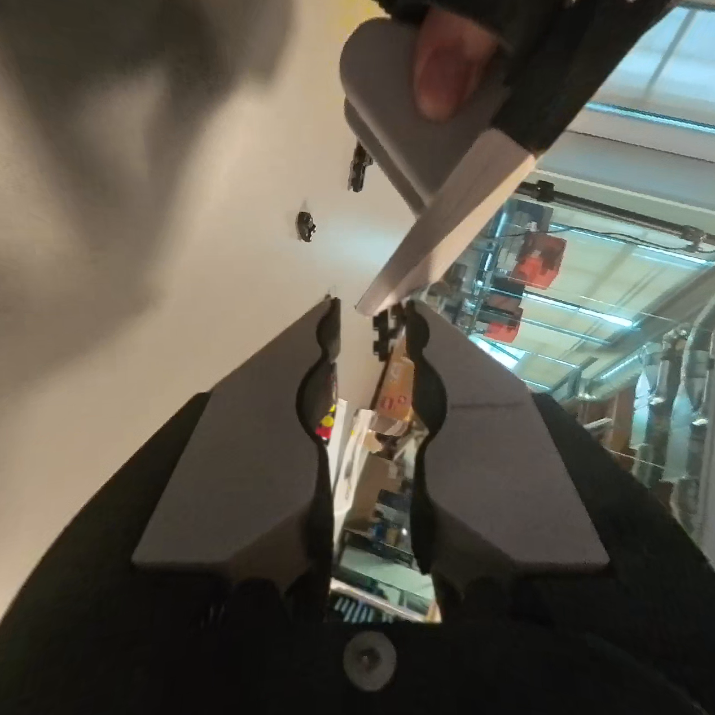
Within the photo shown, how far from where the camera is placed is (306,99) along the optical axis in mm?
174

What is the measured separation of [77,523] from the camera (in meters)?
0.072

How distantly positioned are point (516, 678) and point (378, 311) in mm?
103

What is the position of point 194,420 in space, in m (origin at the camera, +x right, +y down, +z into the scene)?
(-0.031, 0.012, 0.090)

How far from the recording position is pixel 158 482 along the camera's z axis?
78 millimetres

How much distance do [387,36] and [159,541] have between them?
12.9 cm

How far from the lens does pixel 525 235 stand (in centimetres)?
387.6

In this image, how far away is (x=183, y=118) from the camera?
0.384 ft

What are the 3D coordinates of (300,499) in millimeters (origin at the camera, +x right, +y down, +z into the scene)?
(-9, 23, 74)

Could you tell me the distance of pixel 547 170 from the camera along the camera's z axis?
3.230m

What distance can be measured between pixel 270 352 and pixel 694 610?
88mm

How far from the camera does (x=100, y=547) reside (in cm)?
6.8

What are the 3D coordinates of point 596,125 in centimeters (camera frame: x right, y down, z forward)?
(175.7, -170.5, 320.8)

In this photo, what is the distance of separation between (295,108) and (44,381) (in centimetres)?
12.8

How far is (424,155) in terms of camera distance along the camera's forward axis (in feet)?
0.404

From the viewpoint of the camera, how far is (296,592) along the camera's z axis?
0.209m
